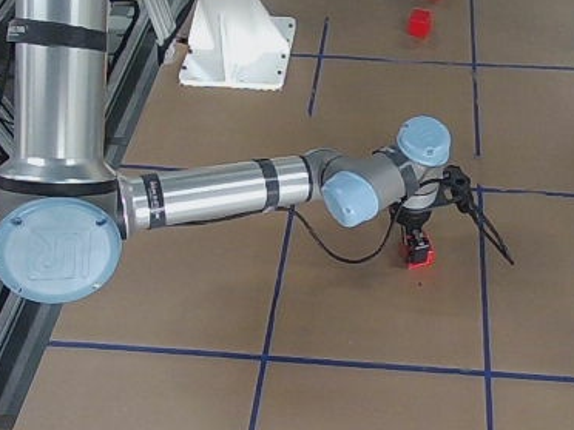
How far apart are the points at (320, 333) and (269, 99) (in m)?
0.620
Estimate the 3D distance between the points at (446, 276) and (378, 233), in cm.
16.4
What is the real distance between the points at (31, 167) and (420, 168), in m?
0.474
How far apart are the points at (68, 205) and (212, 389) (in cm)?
53.8
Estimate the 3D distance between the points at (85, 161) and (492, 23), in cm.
123.5
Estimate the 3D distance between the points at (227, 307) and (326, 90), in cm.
60.0
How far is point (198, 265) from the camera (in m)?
1.133
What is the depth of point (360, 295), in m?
1.092
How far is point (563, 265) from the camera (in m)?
1.131
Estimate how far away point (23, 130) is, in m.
0.575
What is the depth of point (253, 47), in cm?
142.2
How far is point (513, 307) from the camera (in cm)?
108.1
